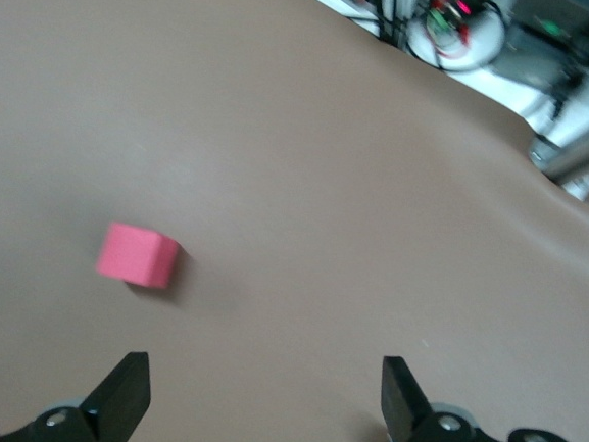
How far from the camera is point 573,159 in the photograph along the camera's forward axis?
429mm

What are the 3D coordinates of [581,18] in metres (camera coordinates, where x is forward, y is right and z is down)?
(0.442, 0.317, -0.224)

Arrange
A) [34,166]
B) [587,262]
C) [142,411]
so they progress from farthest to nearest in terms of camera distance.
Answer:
[34,166] → [587,262] → [142,411]

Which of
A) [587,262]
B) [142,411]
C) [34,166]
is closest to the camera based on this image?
[142,411]

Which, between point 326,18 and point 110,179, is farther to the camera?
point 326,18

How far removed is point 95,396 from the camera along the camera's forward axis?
0.12 meters

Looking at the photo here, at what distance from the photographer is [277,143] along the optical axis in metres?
0.51

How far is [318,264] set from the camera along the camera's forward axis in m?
0.48

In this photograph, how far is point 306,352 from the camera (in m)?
0.46

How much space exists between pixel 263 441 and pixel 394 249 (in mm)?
268

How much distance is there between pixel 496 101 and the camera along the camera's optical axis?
512mm

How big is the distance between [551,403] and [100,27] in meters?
0.75

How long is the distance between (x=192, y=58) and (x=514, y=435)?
56.2 centimetres

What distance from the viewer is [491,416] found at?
437 millimetres

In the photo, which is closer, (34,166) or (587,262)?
(587,262)

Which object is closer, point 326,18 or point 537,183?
point 537,183

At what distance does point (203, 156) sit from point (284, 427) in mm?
342

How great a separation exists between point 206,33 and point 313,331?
0.43 m

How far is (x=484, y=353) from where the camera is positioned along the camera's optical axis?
0.45m

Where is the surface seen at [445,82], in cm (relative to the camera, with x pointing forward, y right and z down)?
(52.2, 19.8, -18.2)

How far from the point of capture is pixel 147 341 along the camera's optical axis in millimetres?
467

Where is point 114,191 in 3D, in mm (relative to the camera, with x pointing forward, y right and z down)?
(508, -233, -38)

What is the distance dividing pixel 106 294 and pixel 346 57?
0.44 metres
